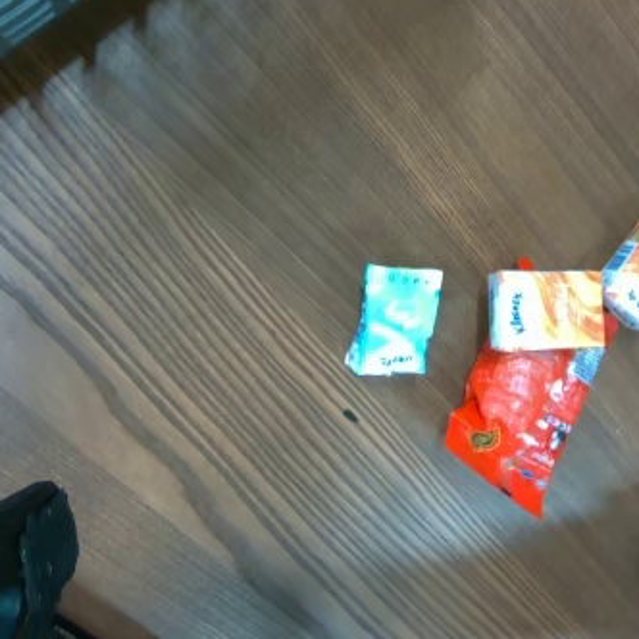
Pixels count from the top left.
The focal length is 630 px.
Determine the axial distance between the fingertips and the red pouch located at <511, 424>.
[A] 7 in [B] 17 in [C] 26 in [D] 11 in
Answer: [D] 11 in
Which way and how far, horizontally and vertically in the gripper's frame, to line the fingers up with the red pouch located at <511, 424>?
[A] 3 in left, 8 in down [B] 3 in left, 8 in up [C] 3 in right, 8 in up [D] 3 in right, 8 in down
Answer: [D] 3 in right, 8 in down
